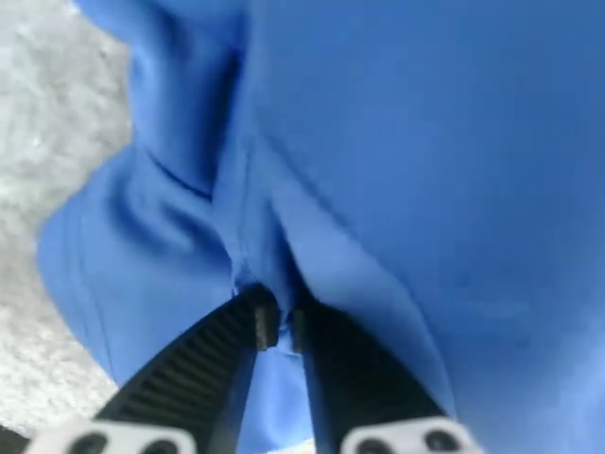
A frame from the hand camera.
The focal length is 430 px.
The camera is separated from point (101,133) by 3.9 inches.
The depth of point (561,95) is 3.4 inches.
Along the camera's viewing axis, point (171,61) is 3.2 inches out.
The distance from the camera to point (205,203) is 4.1 inches.
The vector from point (101,133) to point (78,95) has a length of 0.4 inches.
